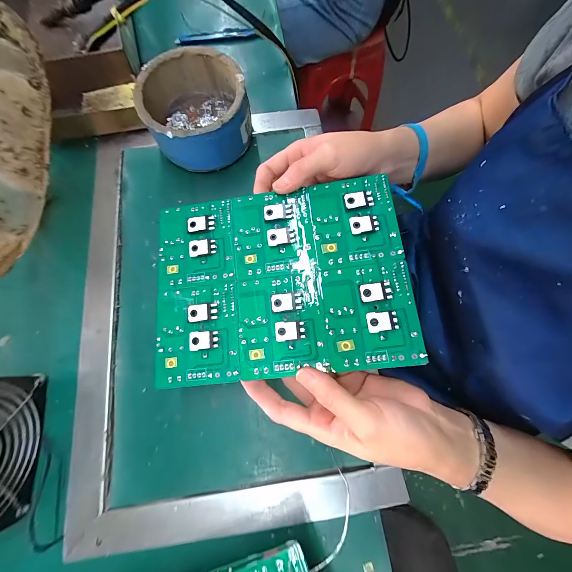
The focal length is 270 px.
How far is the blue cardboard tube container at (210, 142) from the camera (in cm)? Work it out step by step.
Endpoints: (194, 46), (194, 172)
True span ≈ 15.2 cm
Span in the image = 172 - 46 = 126 px
Depth = focal length * true span / span in the image = 270 * 15.2 / 126 = 32.6 cm
